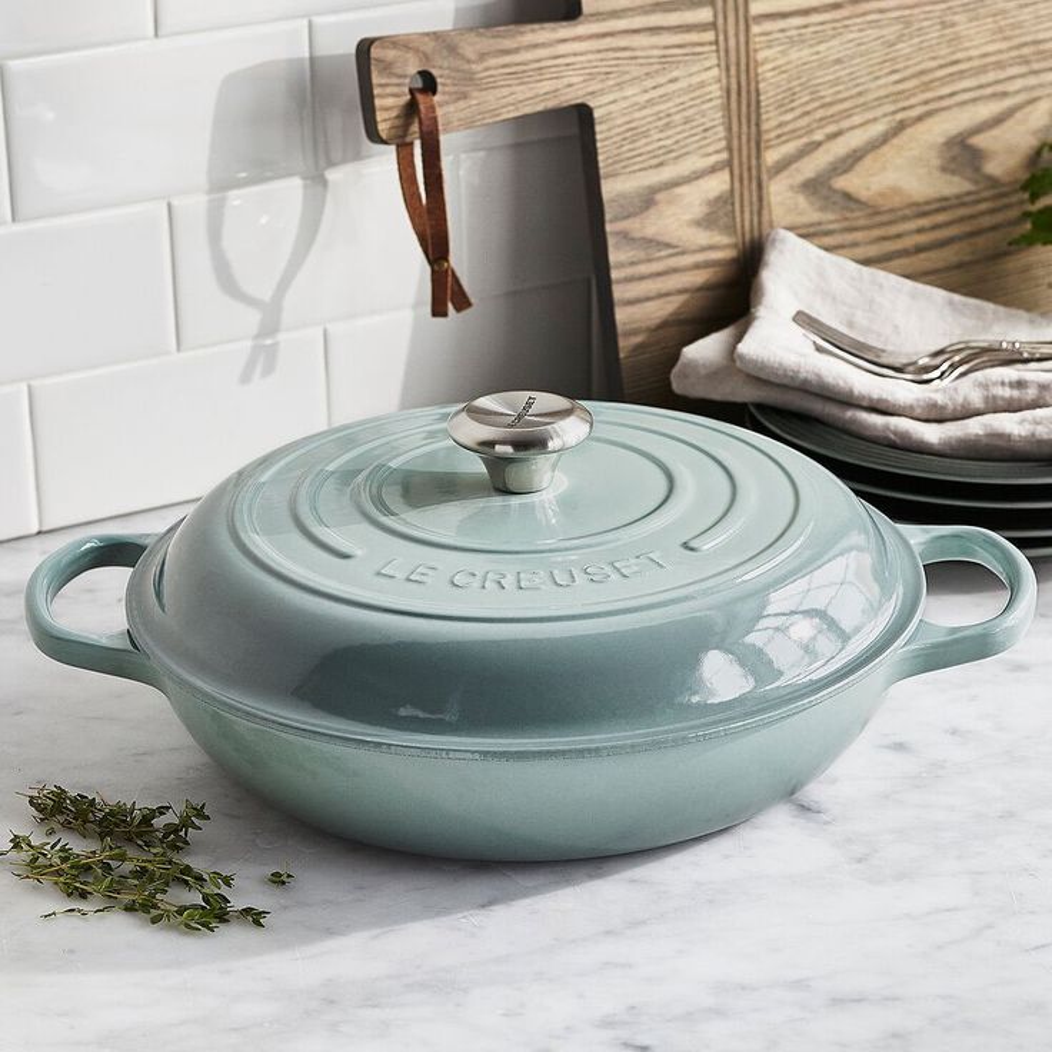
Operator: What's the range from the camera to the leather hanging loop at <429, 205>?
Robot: 125.8 centimetres.
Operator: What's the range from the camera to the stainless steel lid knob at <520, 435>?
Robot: 100.1 centimetres.
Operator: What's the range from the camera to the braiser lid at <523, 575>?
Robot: 97.2 centimetres.
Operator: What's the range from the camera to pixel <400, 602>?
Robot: 95.6 centimetres.
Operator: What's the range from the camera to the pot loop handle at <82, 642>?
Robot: 101.7 centimetres.
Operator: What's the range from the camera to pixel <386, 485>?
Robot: 103.7 centimetres.
